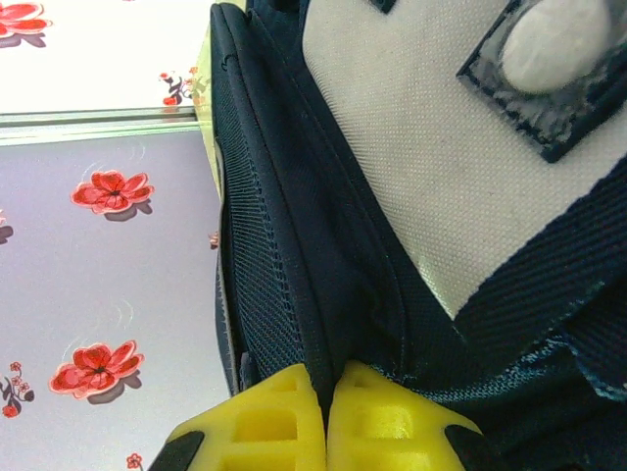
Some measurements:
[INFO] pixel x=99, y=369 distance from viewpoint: 22.0 in
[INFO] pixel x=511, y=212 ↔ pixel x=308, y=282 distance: 1.9 in
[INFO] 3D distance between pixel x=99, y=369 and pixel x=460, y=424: 24.7 in
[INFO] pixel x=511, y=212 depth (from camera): 3.1 in
